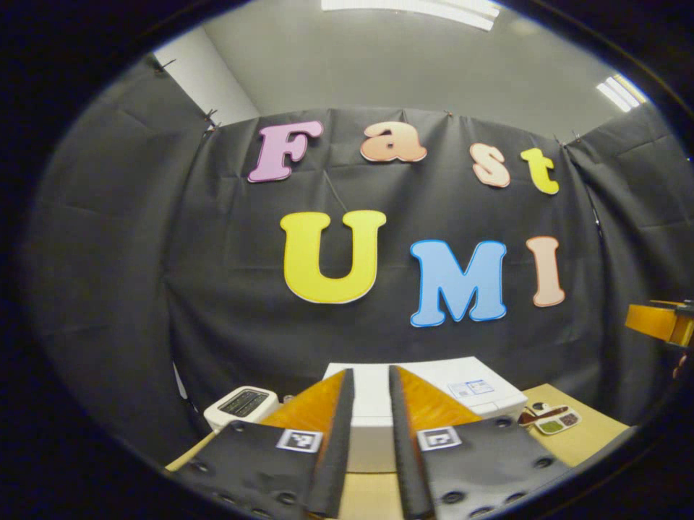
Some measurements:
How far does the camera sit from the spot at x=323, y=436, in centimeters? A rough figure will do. 6 centimeters.
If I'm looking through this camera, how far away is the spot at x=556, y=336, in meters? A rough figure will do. 0.58 meters.
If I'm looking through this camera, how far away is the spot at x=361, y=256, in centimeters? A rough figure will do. 71 centimeters.
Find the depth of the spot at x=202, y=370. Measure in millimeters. 639 millimeters.
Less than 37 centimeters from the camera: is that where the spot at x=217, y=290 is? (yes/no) No.
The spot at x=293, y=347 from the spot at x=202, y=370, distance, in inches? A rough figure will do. 16 inches.
